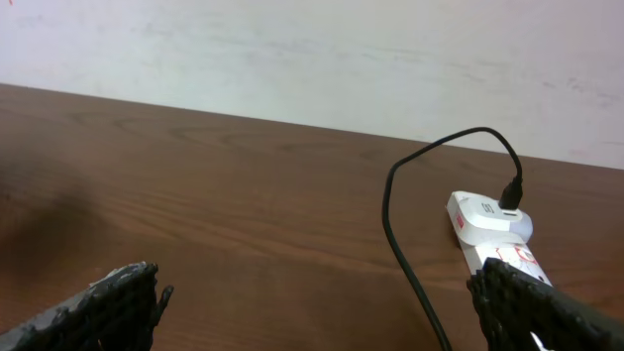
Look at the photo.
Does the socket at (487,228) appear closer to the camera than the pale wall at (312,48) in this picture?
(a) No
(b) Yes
b
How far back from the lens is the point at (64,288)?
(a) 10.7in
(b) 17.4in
a
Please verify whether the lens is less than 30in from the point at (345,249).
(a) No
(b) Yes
b
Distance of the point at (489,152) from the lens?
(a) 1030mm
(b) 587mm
b
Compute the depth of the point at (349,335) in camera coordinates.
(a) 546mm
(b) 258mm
b
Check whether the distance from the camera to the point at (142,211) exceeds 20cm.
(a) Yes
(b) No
a
